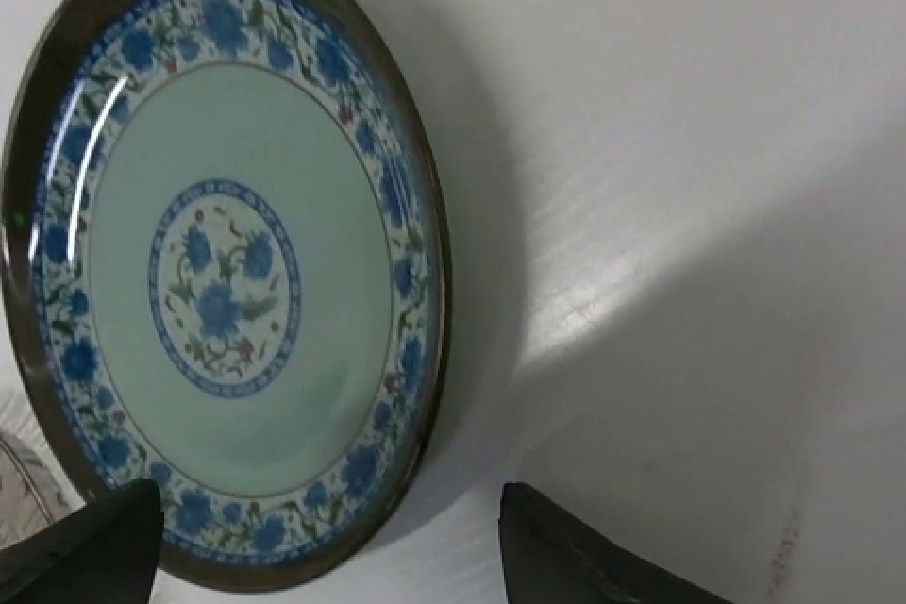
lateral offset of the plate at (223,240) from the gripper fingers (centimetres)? 2.7 cm left
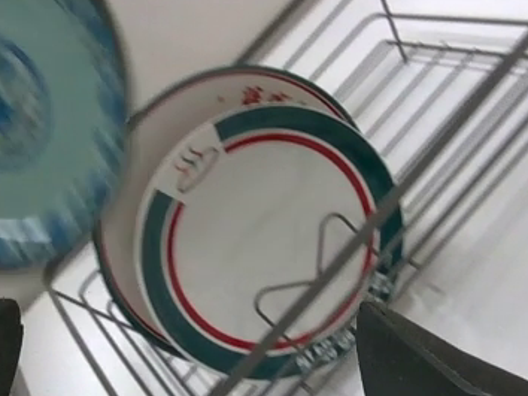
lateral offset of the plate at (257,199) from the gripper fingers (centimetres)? 3.6 cm right
